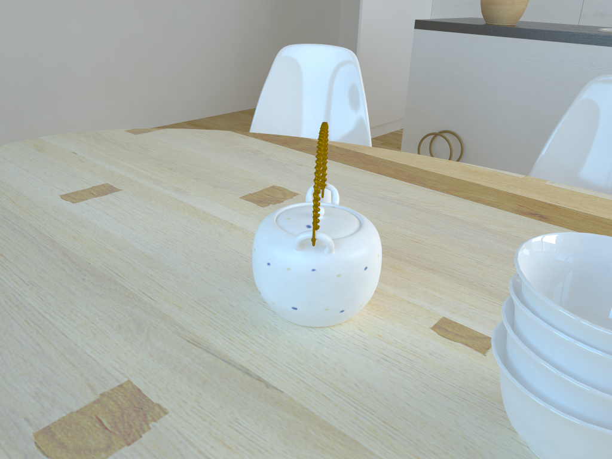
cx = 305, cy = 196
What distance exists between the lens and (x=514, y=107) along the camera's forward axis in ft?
7.21

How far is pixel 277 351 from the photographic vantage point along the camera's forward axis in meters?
0.54

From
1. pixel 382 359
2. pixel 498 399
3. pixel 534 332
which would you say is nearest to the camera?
pixel 534 332

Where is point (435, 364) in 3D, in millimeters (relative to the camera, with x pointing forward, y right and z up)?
(532, 131, -169)

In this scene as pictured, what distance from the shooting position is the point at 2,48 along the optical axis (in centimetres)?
316

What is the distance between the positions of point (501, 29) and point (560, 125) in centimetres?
91

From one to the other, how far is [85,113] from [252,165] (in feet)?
9.79

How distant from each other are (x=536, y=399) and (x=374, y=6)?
11.6 ft

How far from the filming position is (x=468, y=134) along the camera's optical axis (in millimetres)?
2355

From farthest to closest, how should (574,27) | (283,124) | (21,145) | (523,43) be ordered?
(574,27) → (523,43) → (283,124) → (21,145)

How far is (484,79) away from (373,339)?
1929mm

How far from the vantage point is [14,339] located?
54cm

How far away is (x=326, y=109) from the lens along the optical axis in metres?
1.73

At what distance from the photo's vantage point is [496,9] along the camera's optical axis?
87.2 inches

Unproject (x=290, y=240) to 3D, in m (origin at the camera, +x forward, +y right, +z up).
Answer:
(0.54, -0.02, -0.05)

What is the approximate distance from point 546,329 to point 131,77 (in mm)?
3891

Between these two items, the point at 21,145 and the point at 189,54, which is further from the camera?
the point at 189,54

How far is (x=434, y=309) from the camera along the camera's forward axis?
2.04 feet

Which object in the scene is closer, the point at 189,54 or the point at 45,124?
the point at 45,124

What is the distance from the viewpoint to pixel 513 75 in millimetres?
2165

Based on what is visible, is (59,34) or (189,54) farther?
(189,54)

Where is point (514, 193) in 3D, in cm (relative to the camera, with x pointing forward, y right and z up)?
(99, 39, 0)

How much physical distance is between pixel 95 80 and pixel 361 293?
356cm
